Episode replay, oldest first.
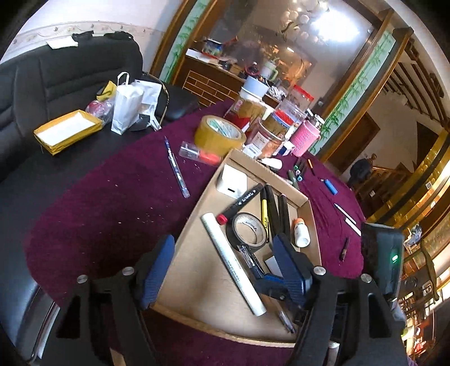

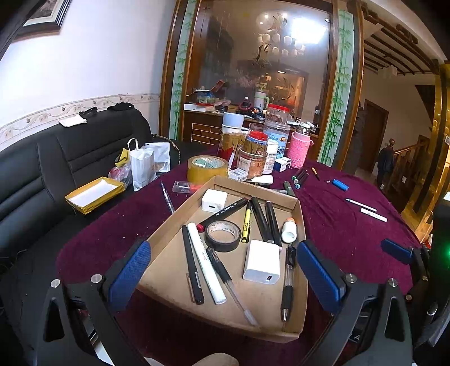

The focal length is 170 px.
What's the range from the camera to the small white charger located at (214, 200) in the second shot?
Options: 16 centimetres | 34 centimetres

34 centimetres

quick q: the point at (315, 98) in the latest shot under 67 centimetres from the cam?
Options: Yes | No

No

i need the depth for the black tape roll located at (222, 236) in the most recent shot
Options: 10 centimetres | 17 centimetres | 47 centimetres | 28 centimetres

28 centimetres

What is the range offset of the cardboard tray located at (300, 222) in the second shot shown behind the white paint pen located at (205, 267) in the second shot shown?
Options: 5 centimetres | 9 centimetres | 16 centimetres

9 centimetres

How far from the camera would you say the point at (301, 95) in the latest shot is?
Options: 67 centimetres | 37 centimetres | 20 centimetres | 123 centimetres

123 centimetres

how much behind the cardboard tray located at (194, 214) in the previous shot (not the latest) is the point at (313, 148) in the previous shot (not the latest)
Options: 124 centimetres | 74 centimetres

124 centimetres

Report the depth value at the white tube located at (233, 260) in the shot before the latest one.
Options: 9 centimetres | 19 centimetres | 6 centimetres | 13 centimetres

19 centimetres

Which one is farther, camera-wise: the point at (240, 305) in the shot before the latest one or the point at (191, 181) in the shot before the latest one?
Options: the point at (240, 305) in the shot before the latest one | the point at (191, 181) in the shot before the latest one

the point at (191, 181) in the shot before the latest one

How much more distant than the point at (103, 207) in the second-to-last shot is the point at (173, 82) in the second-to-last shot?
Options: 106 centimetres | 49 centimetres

106 centimetres

